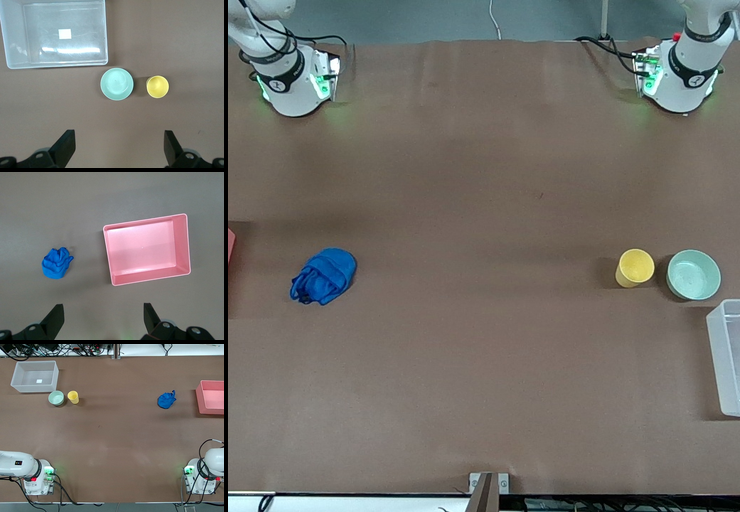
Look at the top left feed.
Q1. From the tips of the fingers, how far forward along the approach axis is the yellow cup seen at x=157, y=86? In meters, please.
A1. approx. 0.409m

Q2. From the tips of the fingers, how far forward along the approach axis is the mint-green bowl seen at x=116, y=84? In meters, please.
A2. approx. 0.446m

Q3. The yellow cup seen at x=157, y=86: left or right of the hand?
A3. right

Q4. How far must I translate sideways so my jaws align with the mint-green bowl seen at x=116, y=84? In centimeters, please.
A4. left by 3.8cm

